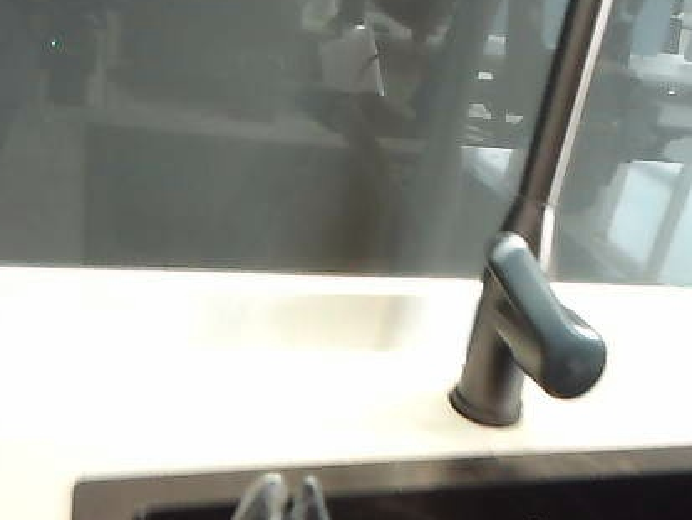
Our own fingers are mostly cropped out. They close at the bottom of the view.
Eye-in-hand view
how far forward must the claw go to be level with the faucet at pixel [525, 332]
Give it in meters. Round it. Leave out the unit.
Answer: 0.27
The faucet at pixel [525, 332], left or right of the fingertips, and how much (meters)? Round it.
Answer: 0.10 to the right
